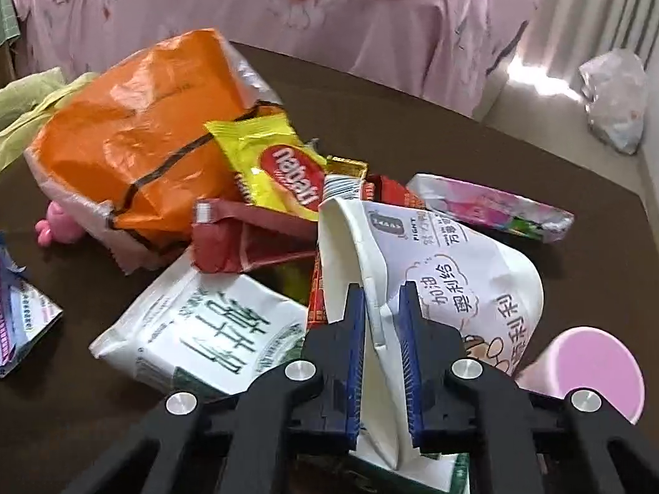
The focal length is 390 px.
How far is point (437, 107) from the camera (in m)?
0.394
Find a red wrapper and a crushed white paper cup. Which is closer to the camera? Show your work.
Red wrapper: at (242, 243), depth ≈ 16.2 cm
Crushed white paper cup: at (442, 280), depth ≈ 13.2 cm
Compare the depths: 13.2 < 16.2
Answer: crushed white paper cup
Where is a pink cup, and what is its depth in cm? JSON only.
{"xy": [592, 374], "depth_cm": 11.8}
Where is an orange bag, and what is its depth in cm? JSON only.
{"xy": [142, 149], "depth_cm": 16.5}
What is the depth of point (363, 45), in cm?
46.4
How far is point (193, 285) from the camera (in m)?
0.151
